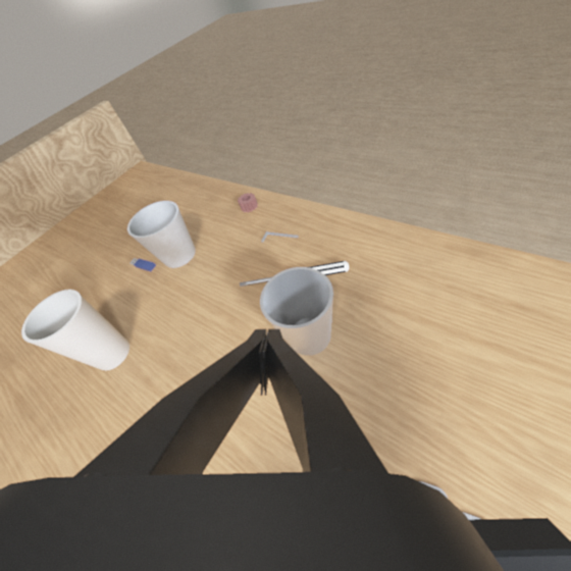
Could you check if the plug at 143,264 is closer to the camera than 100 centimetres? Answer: yes
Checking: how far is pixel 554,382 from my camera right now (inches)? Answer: 10.6 inches
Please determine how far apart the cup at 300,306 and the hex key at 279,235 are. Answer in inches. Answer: 6.2 inches
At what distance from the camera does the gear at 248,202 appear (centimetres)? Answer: 50.6 centimetres
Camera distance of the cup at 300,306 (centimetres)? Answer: 34.7 centimetres
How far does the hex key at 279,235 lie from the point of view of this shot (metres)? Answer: 0.463 metres
